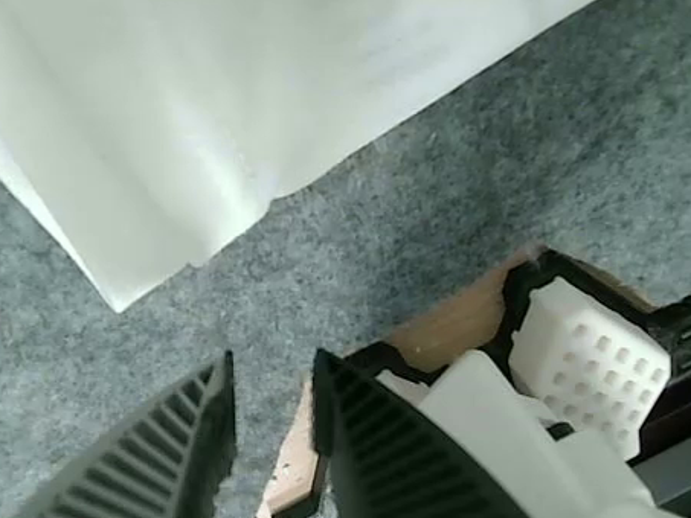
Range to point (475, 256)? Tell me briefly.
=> Somewhere near 0.179 m.
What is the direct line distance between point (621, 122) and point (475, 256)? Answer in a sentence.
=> I'd say 0.048 m.
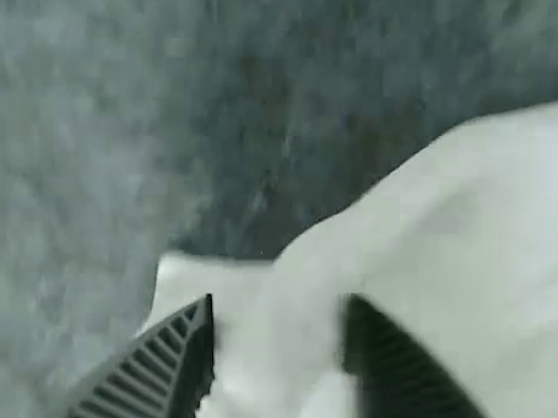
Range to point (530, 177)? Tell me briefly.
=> Somewhere near 0.135 m.
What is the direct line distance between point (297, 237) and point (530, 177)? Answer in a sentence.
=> I'd say 0.061 m.
